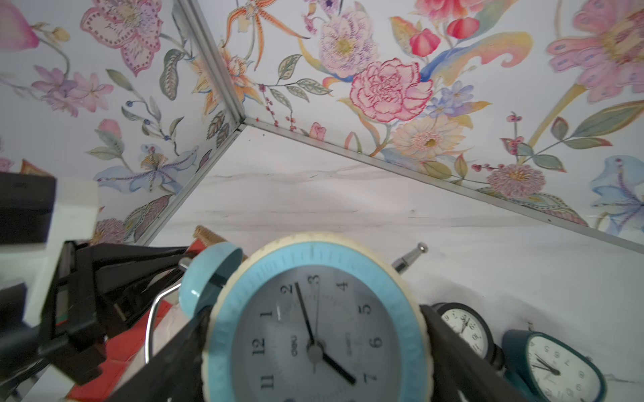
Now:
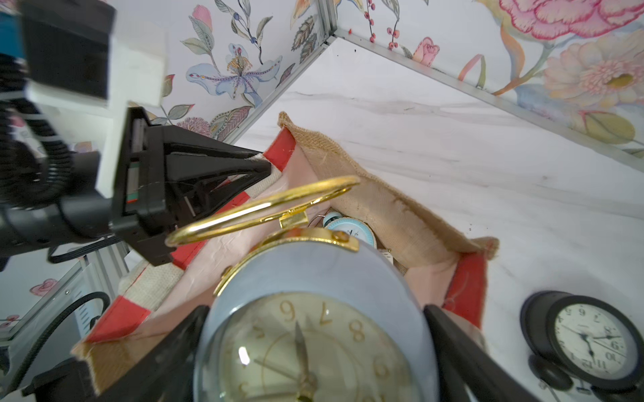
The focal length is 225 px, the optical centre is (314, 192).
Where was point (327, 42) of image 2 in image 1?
[239, 129]
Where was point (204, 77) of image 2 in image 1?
[115, 178]
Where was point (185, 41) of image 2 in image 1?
[91, 150]
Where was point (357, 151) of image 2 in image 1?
[279, 218]
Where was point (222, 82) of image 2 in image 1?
[136, 179]
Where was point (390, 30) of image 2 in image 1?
[288, 118]
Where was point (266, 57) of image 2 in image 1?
[181, 149]
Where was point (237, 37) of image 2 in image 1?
[150, 138]
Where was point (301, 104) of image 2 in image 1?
[222, 185]
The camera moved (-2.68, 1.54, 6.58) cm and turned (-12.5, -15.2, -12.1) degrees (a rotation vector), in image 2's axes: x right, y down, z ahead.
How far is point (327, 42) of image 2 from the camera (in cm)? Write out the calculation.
Match in image 1: (239, 129)
Lens distortion: small, but non-square pixels can throw off triangulation
Depth by eye ~ 58.8 cm
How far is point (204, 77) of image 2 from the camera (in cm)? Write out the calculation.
Match in image 1: (115, 178)
Lens distortion: small, but non-square pixels can throw off triangulation
Depth by eye ~ 48.4 cm
